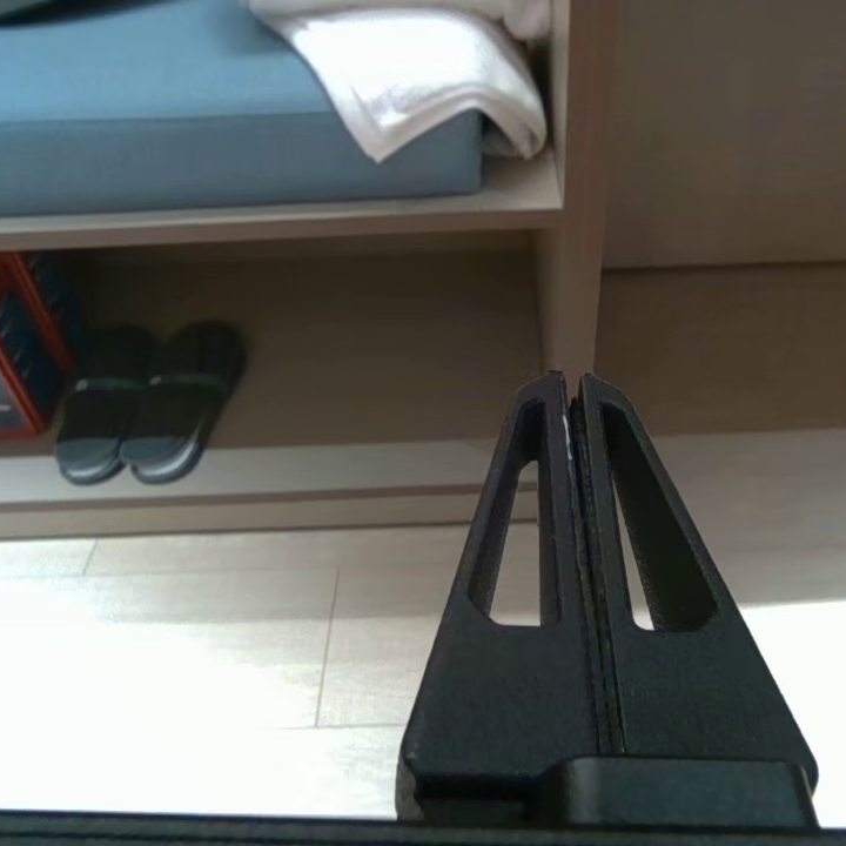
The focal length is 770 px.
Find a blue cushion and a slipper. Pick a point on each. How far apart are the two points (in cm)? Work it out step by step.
Blue cushion: pixel (126, 107), depth ~ 62.4 cm
Slipper: pixel (199, 366), depth ~ 101.0 cm
Offset in the image plane ~ 20.1 cm
Depth offset = 101.0 - 62.4 = 38.6 cm
Distance = sqrt(offset in the image plane**2 + depth offset**2) = sqrt(20.1**2 + 38.6**2) = 43.5 cm
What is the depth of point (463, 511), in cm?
92.8
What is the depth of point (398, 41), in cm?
63.1
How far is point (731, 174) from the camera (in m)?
1.144
